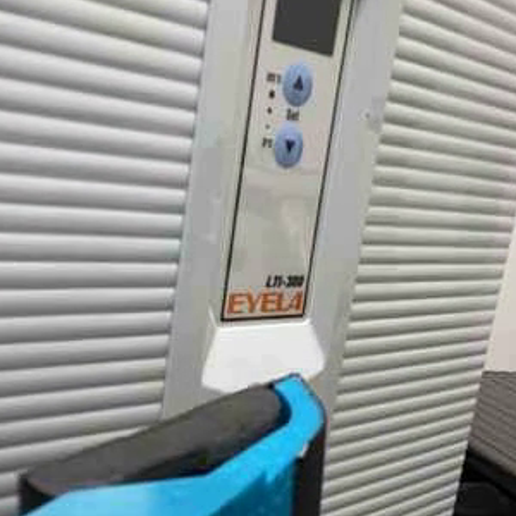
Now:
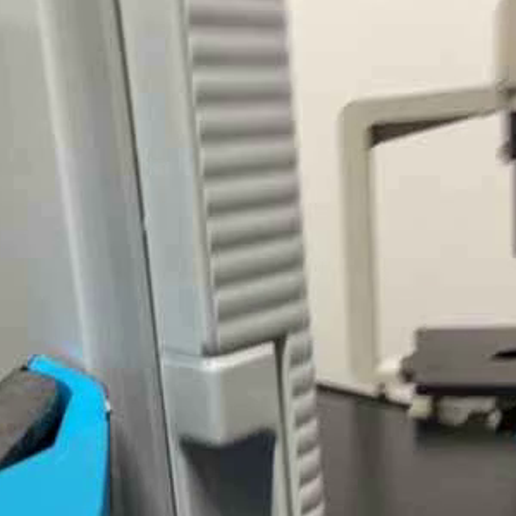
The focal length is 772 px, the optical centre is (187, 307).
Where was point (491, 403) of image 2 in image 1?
out of view
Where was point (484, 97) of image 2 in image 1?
out of view
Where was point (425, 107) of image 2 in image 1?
out of view
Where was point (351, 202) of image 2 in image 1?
out of view
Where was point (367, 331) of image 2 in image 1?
out of view
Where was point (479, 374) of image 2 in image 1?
out of view
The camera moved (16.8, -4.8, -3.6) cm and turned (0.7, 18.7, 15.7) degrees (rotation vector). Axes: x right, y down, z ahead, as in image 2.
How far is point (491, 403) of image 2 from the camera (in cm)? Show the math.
Match in image 1: out of view, so can't triangulate
Estimated depth: about 56.4 cm
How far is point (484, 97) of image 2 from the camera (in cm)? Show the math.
Match in image 1: out of view, so can't triangulate
Estimated depth: about 51.1 cm
